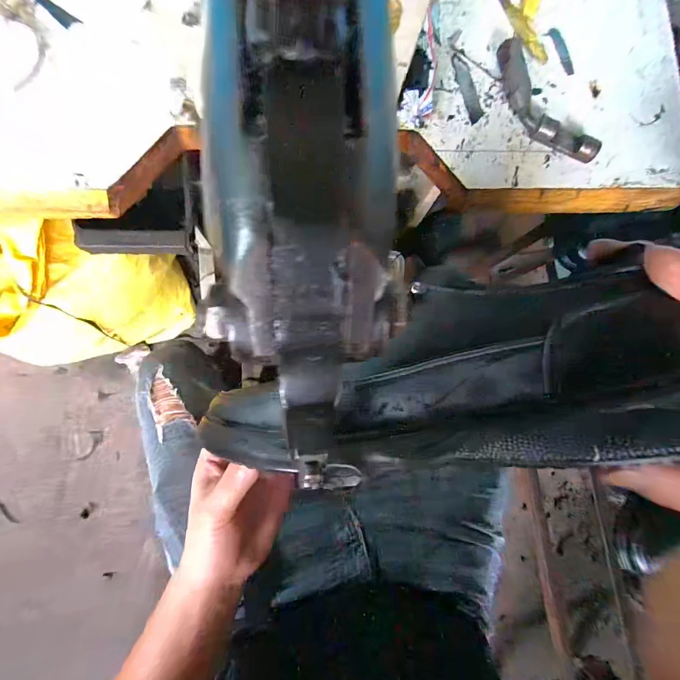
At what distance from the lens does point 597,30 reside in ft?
1.362

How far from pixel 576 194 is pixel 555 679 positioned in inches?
19.34

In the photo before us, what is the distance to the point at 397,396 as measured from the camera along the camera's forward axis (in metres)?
0.171

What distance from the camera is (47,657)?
94.6 cm

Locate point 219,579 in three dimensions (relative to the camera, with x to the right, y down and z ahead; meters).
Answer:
(-0.093, 0.186, 0.264)

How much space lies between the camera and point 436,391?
0.169 m

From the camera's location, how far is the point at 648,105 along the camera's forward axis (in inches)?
16.50

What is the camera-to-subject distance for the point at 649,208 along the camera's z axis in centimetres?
42.5

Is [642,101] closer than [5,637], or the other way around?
[642,101]

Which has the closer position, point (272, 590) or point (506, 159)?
point (272, 590)

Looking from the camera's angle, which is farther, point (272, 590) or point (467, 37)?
point (467, 37)

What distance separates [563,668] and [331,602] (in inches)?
8.44

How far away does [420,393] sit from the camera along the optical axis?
0.561 feet

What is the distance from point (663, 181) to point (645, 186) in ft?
0.078

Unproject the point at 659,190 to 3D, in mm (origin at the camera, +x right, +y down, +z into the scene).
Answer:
(387, -181, 411)

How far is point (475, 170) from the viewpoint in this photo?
1.255 ft

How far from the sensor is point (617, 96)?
16.17 inches

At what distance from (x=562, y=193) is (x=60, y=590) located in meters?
1.544

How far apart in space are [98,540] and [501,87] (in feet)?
4.786

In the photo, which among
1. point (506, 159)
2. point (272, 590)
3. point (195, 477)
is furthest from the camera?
point (506, 159)

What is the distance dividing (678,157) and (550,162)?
0.169m

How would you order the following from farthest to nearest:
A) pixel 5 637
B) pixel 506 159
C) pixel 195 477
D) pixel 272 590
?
1. pixel 5 637
2. pixel 506 159
3. pixel 272 590
4. pixel 195 477

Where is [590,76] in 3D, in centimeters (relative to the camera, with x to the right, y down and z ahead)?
(30.4, -32.1, 41.2)
